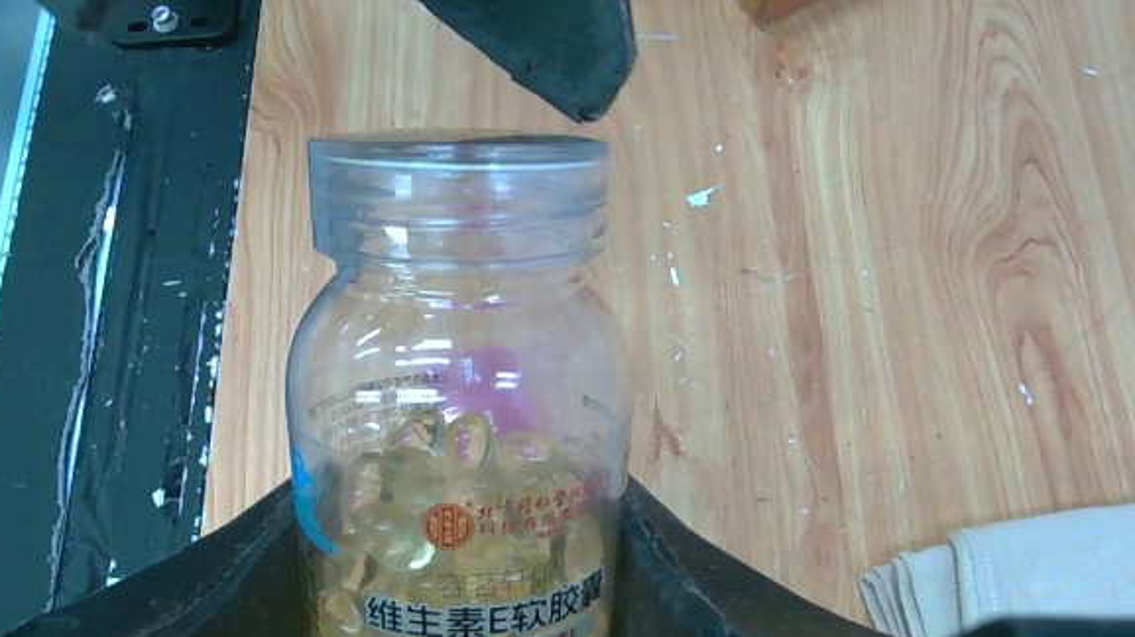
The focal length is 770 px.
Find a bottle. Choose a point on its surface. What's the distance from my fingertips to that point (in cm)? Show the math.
Where the fingertips would meet: at (466, 489), depth ≈ 14.9 cm
Bottle: at (459, 398), depth ≈ 9.0 cm
Forward = object depth − fingertip depth = 9.0 − 14.9 = -5.9 cm
Right of the fingertips ≈ 0.2 cm
Down from the fingertips ≈ -1.8 cm
Straight-line distance = √(forward² + right² + down²) = √((-5.9)² + 0.2² + (-1.8)²) = 6.2 cm
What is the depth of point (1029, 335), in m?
0.32
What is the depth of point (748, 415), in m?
0.32
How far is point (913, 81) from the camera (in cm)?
36.2
